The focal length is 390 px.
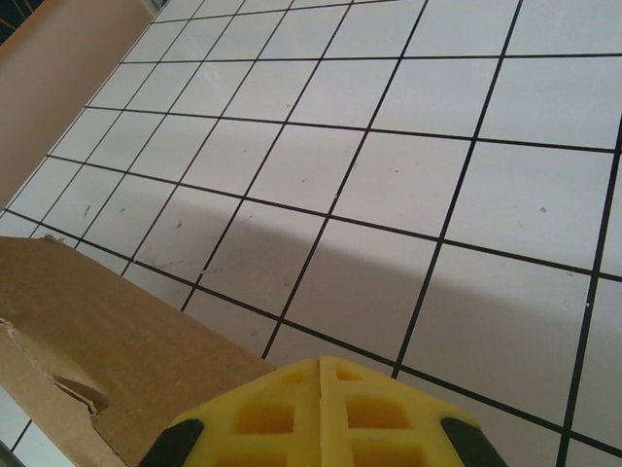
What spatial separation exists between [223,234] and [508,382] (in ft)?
0.887

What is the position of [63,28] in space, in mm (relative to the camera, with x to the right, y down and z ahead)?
(-412, -348, 634)

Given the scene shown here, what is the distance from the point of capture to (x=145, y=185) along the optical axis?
464 millimetres

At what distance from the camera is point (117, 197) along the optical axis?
47.2cm

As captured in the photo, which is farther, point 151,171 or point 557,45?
point 151,171

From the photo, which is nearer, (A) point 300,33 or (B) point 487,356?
(B) point 487,356

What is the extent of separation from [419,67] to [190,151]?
0.276 m

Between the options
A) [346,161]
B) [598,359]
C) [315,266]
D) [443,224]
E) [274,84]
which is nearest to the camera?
[598,359]

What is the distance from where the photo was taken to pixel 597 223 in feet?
0.851

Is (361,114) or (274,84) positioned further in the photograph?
(274,84)

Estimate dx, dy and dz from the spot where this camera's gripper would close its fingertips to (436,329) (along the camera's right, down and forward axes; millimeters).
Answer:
(85, 29, 173)

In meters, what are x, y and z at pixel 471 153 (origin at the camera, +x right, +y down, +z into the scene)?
(0.135, -0.071, 0.321)

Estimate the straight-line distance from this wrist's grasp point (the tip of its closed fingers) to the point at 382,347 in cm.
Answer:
19.2

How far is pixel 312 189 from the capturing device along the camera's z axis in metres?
0.365

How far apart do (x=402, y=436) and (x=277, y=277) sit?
27.8 cm

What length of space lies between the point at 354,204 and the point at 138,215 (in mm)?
258

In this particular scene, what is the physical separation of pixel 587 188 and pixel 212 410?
305mm

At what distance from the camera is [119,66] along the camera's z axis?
64.9cm

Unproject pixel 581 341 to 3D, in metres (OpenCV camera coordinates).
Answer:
(0.165, 0.064, 0.231)

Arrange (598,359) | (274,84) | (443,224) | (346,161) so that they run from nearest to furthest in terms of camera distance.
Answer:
(598,359)
(443,224)
(346,161)
(274,84)

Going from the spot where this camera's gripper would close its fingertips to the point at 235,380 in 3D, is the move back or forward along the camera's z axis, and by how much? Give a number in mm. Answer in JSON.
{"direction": "forward", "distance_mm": 38}

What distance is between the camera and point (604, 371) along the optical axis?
8.69 inches

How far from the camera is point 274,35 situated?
51.6 cm

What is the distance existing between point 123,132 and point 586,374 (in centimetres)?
57.7

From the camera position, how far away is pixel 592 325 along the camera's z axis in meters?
0.233

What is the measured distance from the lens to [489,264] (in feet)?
0.897

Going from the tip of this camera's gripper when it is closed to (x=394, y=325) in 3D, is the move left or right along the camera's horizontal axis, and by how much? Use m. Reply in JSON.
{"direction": "right", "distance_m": 0.058}
